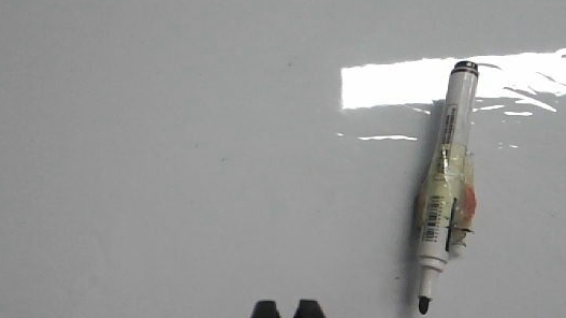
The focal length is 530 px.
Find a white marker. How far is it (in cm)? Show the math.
Pixel: (445, 188)
Opposite edges: (422, 187), (473, 187)
Size in pixels = 473 - 422 = 51 px
Real size ≈ 2.5 cm
Depth = focal length * real size / size in pixels = 530 * 2.5 / 51 = 26.0 cm
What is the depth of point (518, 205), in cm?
28.4
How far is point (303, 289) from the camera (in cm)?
26.8
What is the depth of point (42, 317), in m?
0.263
